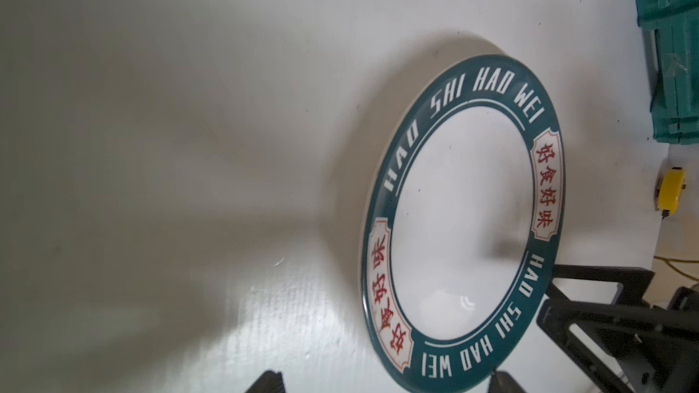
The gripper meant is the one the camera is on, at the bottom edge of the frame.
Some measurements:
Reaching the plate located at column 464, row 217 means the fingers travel 4.6 cm to the right, 0.7 cm up and 9.7 cm forward.
